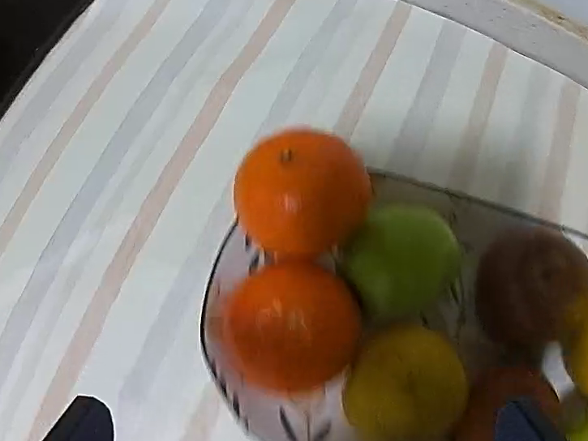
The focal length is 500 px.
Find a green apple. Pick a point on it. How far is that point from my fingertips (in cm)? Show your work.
Where the fingertips would meet: at (301, 388), depth ~ 13.1 cm
Green apple: at (404, 254), depth ~ 22.2 cm
Ahead = object depth - fingertip depth = 22.2 - 13.1 = 9.1 cm
Right of the fingertips ~ 4.6 cm
Down from the fingertips ~ -3.7 cm
Distance = sqrt(ahead**2 + right**2 + down**2) = sqrt(9.1**2 + 4.6**2 + (-3.7)**2) = 10.8 cm
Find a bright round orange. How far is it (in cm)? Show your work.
Pixel: (300, 185)
Edge pixels: (233, 192), (371, 192)
Apparent size = 371 - 233 = 138 px
Physical size ~ 6.1 cm
Distance from the camera = focal length * physical size / apparent size = 500 * 6.1 / 138 = 22.1 cm
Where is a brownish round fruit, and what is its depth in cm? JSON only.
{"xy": [499, 386], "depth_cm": 21.1}
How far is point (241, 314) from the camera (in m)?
0.213
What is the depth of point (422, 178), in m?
0.297
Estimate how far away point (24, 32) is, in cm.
31.9
